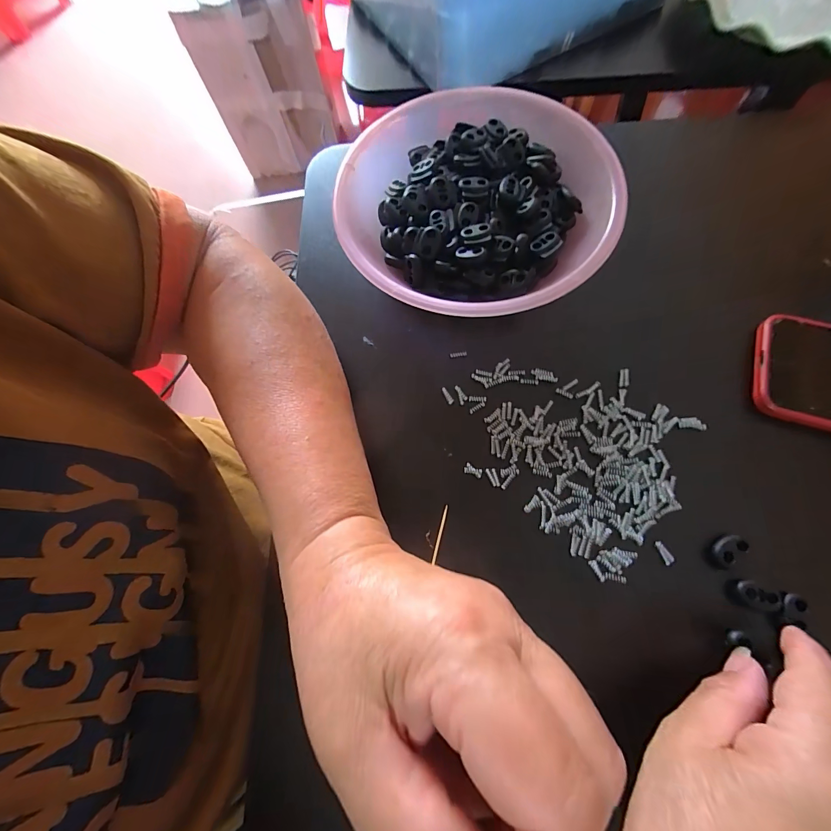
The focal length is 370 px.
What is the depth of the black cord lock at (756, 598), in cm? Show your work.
Opposite edges: (730, 587), (782, 605)
Actual size ~ 2.9 cm
Apparent size = sqrt((782 - 730)**2 + (605 - 587)**2) = 55 px
Distance = focal length * actual size / apparent size = 370 * 2.9 / 55 = 19.5 cm
